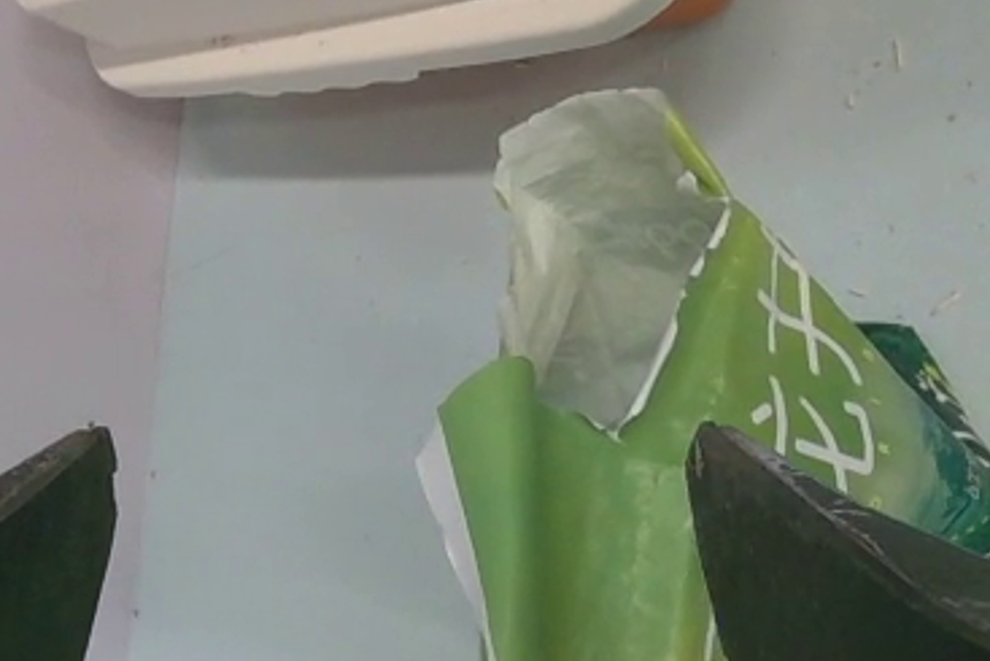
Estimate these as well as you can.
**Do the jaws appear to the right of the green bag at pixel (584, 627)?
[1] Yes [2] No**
2

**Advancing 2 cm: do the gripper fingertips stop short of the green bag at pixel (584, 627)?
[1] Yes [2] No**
2

